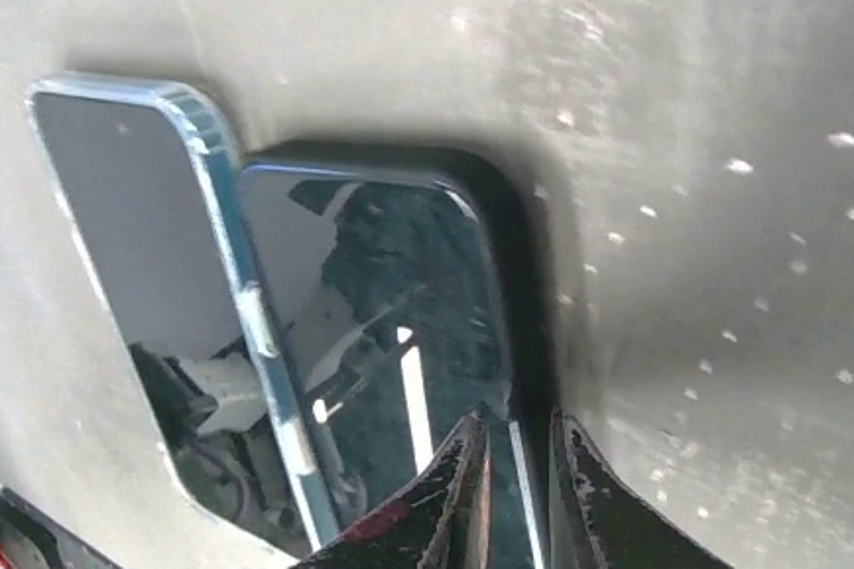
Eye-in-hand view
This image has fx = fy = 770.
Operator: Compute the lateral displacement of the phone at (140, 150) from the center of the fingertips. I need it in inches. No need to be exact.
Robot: 4 in to the left, approximately.
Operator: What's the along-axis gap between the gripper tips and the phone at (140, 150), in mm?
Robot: Close to 70 mm.
